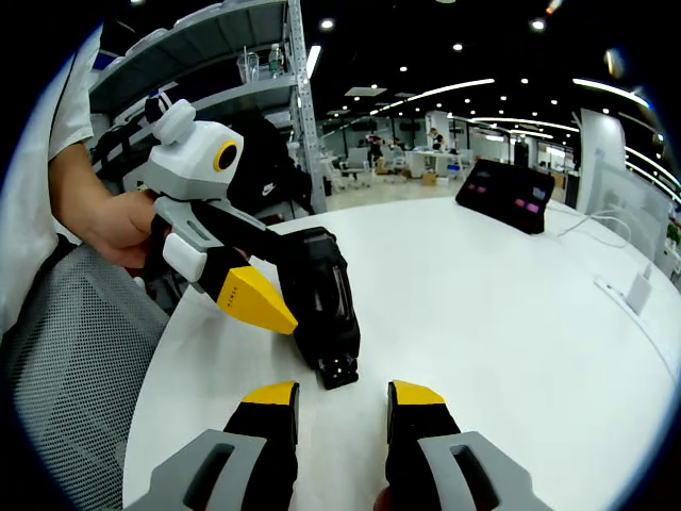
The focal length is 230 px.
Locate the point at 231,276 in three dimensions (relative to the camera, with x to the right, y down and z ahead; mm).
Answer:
(-63, 3, 117)

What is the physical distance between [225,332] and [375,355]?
0.517 ft

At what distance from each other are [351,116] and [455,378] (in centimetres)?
613.9

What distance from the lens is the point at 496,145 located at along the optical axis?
3.81 m

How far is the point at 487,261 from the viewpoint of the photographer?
0.27 m

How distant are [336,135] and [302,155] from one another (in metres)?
4.88

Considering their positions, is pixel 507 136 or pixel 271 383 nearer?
pixel 271 383

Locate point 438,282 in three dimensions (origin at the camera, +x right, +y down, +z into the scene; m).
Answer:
(0.112, 0.014, 0.246)

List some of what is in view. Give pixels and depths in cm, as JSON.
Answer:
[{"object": "blade hook", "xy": [337, 371], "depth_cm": 14.9}]

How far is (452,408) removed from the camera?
12.0 centimetres

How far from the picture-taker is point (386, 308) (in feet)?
0.73

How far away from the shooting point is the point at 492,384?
12.6 cm

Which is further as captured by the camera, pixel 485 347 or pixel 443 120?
pixel 443 120

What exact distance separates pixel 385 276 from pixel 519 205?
12.96 inches

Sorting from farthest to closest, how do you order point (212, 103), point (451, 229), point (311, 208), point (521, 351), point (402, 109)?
1. point (402, 109)
2. point (311, 208)
3. point (212, 103)
4. point (451, 229)
5. point (521, 351)

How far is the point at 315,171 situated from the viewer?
907 millimetres

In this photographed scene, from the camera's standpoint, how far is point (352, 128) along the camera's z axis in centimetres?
489.8

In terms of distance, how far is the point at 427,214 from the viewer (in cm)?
45.5
